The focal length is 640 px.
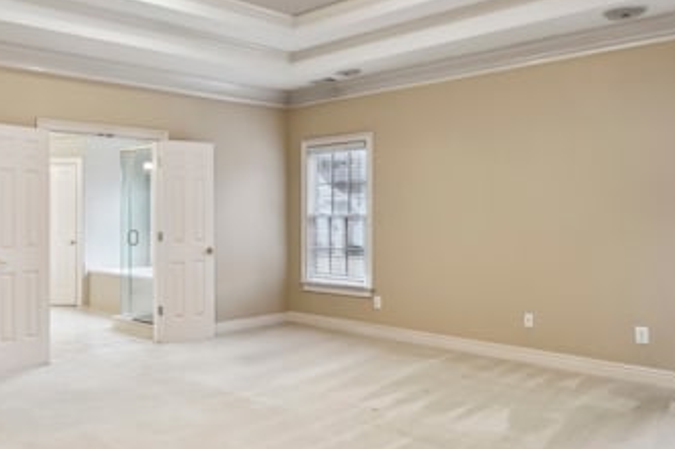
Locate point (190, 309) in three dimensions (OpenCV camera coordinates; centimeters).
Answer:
(-152, 88, 638)

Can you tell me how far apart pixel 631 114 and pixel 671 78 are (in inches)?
13.8

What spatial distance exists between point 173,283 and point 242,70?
7.31 ft

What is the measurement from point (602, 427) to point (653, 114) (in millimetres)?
2426

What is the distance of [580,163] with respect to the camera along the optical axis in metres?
5.64

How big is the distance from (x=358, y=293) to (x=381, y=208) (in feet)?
3.09

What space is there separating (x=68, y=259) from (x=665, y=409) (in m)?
6.96

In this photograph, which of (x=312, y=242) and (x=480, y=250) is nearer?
(x=480, y=250)

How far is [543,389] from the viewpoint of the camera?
16.6 ft

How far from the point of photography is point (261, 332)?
6.92 m

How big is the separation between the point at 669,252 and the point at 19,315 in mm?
5057

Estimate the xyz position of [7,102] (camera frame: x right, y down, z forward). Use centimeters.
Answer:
(-276, -103, 494)

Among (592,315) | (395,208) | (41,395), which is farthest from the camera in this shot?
(395,208)

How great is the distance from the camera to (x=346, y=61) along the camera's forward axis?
6.13m

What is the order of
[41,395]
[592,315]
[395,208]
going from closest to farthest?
1. [41,395]
2. [592,315]
3. [395,208]

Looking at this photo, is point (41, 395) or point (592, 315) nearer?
point (41, 395)

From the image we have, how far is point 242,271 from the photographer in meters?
7.12

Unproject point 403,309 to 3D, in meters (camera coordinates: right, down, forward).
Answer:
(0.62, 0.86, 6.65)

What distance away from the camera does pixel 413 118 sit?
659cm

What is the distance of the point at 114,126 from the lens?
18.9ft

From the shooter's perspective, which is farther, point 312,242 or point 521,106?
point 312,242

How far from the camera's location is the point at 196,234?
254 inches

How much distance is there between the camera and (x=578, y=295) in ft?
18.6
